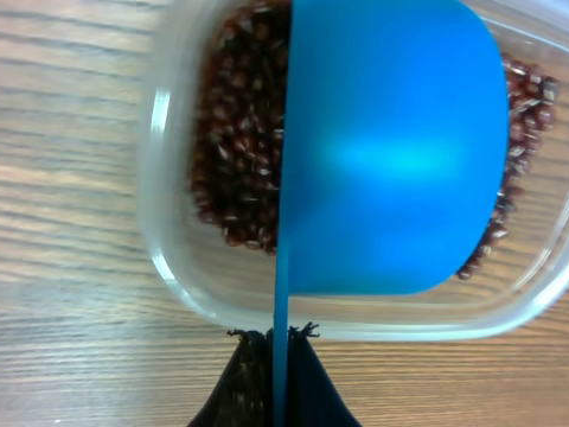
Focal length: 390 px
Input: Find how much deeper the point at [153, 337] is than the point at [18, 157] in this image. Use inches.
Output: 1.8 in
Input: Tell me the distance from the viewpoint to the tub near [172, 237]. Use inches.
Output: 7.1 in
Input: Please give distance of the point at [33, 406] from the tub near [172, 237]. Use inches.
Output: 4.7 in
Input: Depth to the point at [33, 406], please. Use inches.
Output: 7.8 in
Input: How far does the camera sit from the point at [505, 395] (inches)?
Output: 11.2 in
